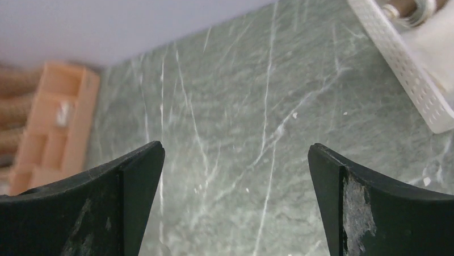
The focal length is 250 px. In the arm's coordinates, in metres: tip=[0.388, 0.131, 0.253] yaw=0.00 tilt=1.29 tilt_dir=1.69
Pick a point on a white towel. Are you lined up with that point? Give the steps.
White towel: pixel (443, 42)
Going straight down, the gripper lands at: (304, 192)
Error right in the picture ≈ 0.219 m
Error up in the picture ≈ 0.200 m
Picture right, in the arm's axes = (cos(yaw), sin(yaw)) = (cos(0.00), sin(0.00)) = (1.000, 0.000)
Picture up, in the arm's axes = (-sin(yaw), cos(yaw)) = (0.000, 1.000)
Move = error right × picture right + error up × picture up = 0.219 × (1.000, 0.000) + 0.200 × (0.000, 1.000) = (0.219, 0.200) m
New position = tip + move = (0.388, 0.131) + (0.219, 0.200) = (0.607, 0.331) m
Length of the move = √(0.219² + 0.200²) = 0.297 m
Lined up (within 0.02 m)? 0.297 ≥ 0.02, so no
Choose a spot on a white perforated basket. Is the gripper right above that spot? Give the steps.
White perforated basket: pixel (443, 119)
Going straight down, the gripper lands at: (304, 192)
Error right in the picture ≈ 0.173 m
Error up in the picture ≈ 0.068 m
Picture right, in the arm's axes = (cos(yaw), sin(yaw)) = (cos(0.00), sin(0.00)) = (1.000, 0.000)
Picture up, in the arm's axes = (-sin(yaw), cos(yaw)) = (0.000, 1.000)
Move = error right × picture right + error up × picture up = 0.173 × (1.000, 0.000) + 0.068 × (0.000, 1.000) = (0.173, 0.068) m
New position = tip + move = (0.388, 0.131) + (0.173, 0.068) = (0.561, 0.199) m
Length of the move = √(0.173² + 0.068²) = 0.186 m
Lined up (within 0.02 m)? 0.186 ≥ 0.02, so no
